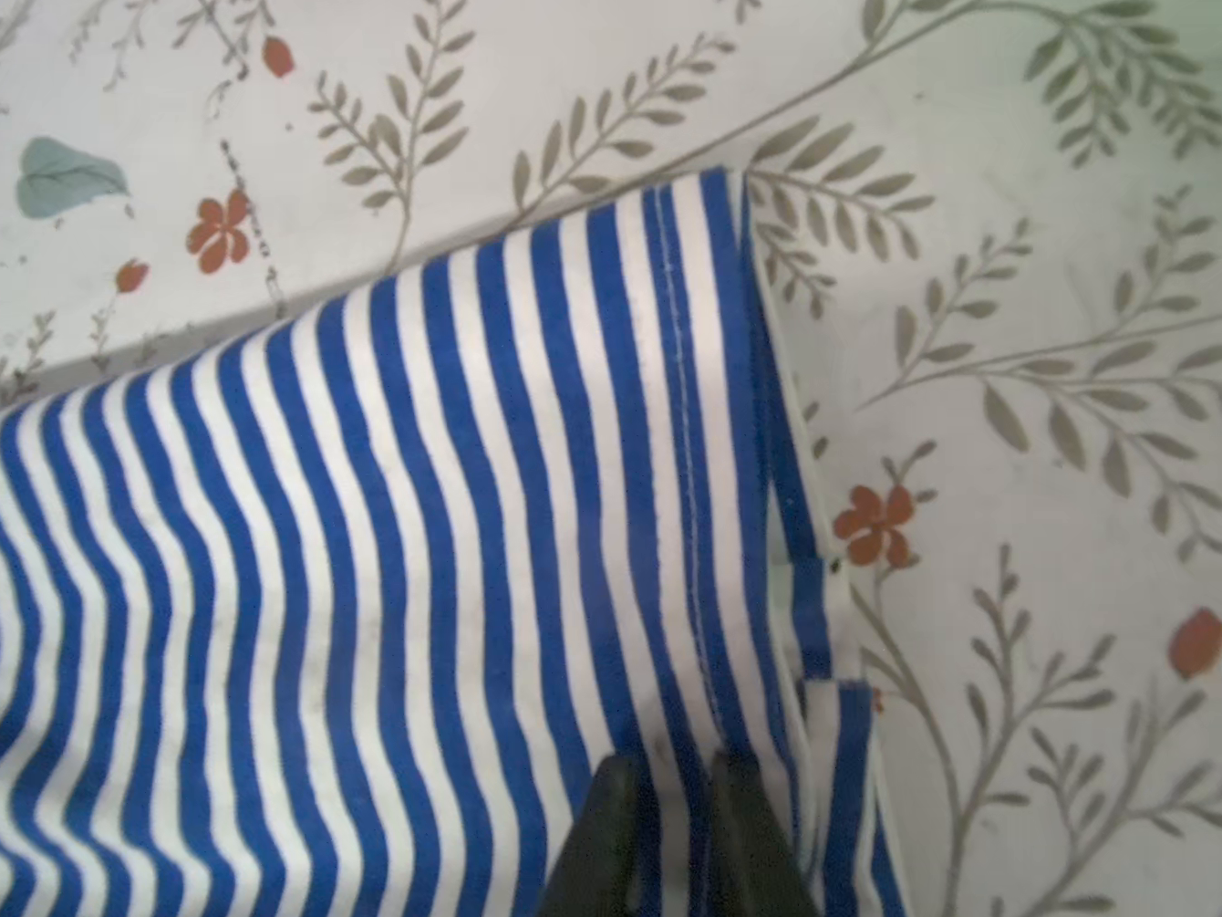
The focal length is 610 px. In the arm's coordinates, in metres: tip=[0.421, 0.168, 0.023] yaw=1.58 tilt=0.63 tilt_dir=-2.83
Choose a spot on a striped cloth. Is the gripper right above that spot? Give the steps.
Striped cloth: at (253, 620)
Going straight down, the gripper lands at: (676, 780)
Gap right in the picture ≈ -0.079 m
Gap up in the picture ≈ 0.023 m
Picture right, in the arm's axes = (cos(yaw), sin(yaw)) = (cos(1.58), sin(1.58)) = (-0.009, 1.000)
Picture up, in the arm's axes = (-sin(yaw), cos(yaw)) = (-1.000, -0.009)
Move = gap right × picture right + gap up × picture up = -0.079 × (-0.009, 1.000) + 0.023 × (-1.000, -0.009) = (-0.022, -0.079) m
Target = tip + move = (0.421, 0.168) + (-0.022, -0.079) = (0.399, 0.089) m
Distance to move = √((-0.022)² + (-0.079)²) = 0.082 m
Lined up (within 0.02 m)? 0.082 ≥ 0.02, so no
